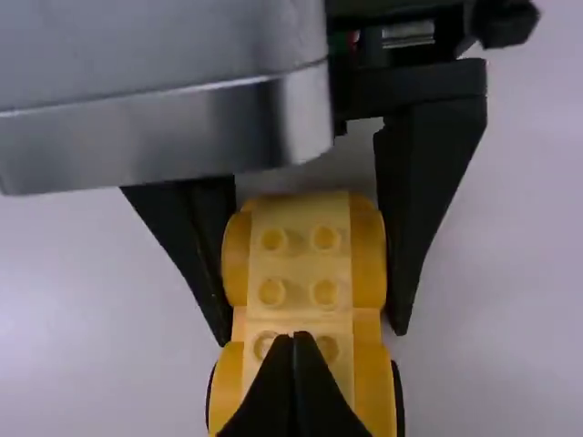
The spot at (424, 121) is 2.6 inches above the table.
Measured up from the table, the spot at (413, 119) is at 2.6 inches.
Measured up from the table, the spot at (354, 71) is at 3.0 inches.
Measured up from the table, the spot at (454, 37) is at 2.9 inches.
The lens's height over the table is 5.7 inches.
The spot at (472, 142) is 2.4 inches above the table.
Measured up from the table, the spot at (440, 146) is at 2.4 inches.
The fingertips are 1.7 inches off the table.
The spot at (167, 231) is 1.9 inches above the table.
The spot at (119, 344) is 0.0 inches above the table.
